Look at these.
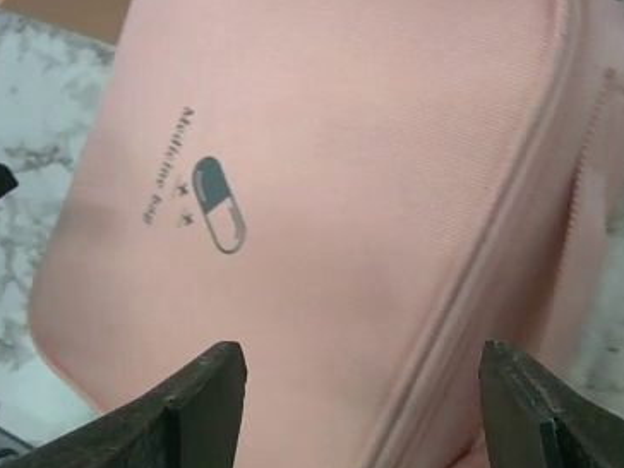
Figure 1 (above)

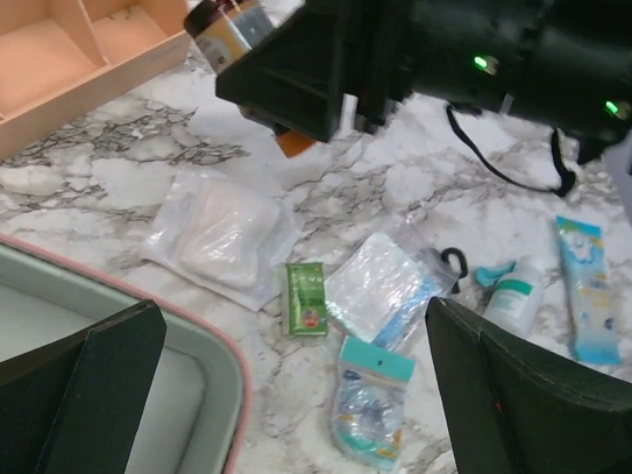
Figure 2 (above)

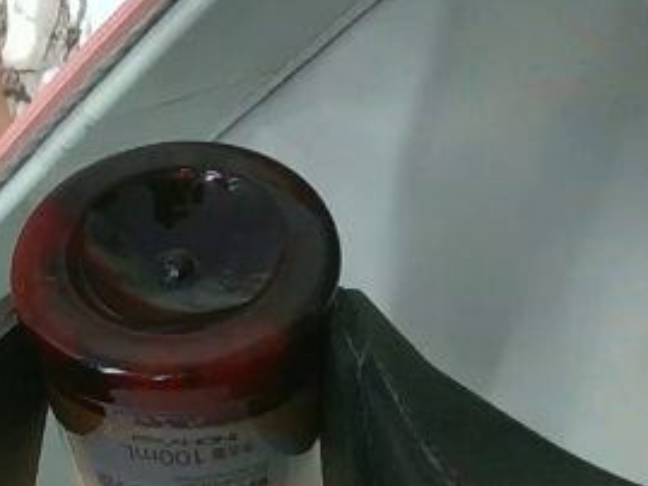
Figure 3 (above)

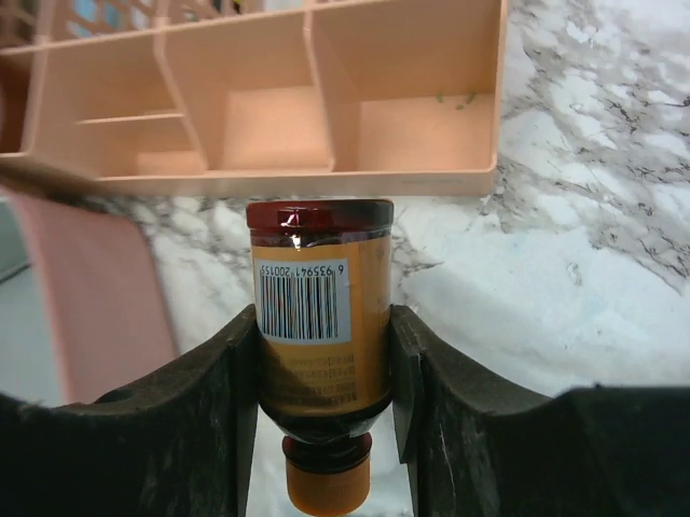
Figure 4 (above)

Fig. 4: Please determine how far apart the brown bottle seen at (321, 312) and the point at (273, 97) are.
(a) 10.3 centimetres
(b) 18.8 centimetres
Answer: b
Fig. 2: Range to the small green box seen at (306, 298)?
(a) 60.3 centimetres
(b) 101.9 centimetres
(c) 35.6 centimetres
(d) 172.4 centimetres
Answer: c
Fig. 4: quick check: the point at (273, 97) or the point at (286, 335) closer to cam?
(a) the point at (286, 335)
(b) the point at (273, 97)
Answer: a
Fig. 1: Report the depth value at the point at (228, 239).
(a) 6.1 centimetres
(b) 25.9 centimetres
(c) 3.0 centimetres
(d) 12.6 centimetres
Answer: b
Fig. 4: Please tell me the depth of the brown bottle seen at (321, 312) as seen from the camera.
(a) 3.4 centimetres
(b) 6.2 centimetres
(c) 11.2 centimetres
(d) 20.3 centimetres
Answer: c
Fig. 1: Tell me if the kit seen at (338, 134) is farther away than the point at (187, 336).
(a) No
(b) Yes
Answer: a
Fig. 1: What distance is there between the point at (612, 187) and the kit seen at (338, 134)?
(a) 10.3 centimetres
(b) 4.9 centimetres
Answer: a
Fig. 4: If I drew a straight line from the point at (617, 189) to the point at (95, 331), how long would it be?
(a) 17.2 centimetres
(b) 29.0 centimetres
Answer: b
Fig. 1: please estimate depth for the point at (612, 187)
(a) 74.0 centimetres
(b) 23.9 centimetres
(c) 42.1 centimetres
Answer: b
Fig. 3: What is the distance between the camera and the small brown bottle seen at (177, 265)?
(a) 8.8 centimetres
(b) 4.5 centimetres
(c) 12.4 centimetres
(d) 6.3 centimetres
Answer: c
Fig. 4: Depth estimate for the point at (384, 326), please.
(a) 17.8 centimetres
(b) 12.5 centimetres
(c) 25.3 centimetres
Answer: b
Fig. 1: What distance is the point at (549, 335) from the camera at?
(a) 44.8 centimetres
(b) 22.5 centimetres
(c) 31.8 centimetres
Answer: b
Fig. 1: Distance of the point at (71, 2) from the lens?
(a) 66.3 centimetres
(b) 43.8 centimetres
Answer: b
